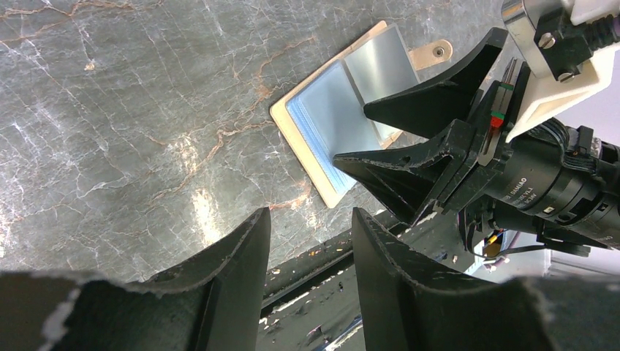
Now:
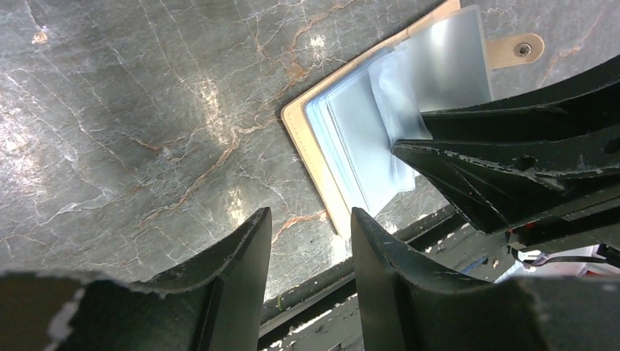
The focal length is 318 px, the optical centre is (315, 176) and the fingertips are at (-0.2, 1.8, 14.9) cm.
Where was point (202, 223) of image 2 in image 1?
[197, 204]
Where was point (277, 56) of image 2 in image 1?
[248, 80]
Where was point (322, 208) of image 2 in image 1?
[292, 197]
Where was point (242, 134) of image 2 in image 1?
[225, 136]
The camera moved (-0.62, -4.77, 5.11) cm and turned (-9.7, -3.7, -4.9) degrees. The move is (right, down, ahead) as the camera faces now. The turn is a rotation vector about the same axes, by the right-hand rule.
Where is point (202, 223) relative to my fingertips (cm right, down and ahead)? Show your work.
Same point in image 1: (197, 204)
Lens distortion: small
Corrected for the turn = (197, 204) rotated by (9.7, 3.7, 4.9) degrees = (220, 141)
Parallax in y = 141 - 223 = -82 px
Pixels from centre = 141 - 176 = -35 px
Depth = (focal length * move down - pixels from centre * move ahead) / parallax = (318 * (-4.77) - (-35) * 5.11) / (-82) = (-1516.86 - (-178.85)) / (-82) = -1338.01 / (-82) = 16.3 cm
Right of the camera = (x - centre x) * depth / focal length = (202 - 315) * 16.3 / 318 = -5.8 cm
Down from the camera = (y - centre y) * depth / focal length = (223 - 176) * 16.3 / 318 = 2.4 cm
Offset = (right, down, depth) - fingertips = (-5.8, 2.4, 16.3) - (-0.2, 1.8, 14.9) = (-5.6, 0.6, 1.4) cm
Between the fingers? no
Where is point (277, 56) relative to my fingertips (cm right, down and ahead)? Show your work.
Same point in image 1: (248, 80)
Lens distortion: small
Corrected for the turn = (248, 80) rotated by (9.7, 3.7, 4.9) degrees = (277, 14)
Parallax in y = 14 - 56 = -42 px
Pixels from centre = 14 - 176 = -162 px
Depth = (focal length * move down - pixels from centre * move ahead) / parallax = (318 * (-4.77) - (-162) * 5.11) / (-42) = (-1516.86 - (-827.82)) / (-42) = -689.04 / (-42) = 16.4 cm
Right of the camera = (x - centre x) * depth / focal length = (277 - 315) * 16.4 / 318 = -2.0 cm
Down from the camera = (y - centre y) * depth / focal length = (56 - 176) * 16.4 / 318 = -6.2 cm
Offset = (right, down, depth) - fingertips = (-2.0, -6.2, 16.4) - (-0.2, 1.8, 14.9) = (-1.8, -8.0, 1.5) cm
Between the fingers? no
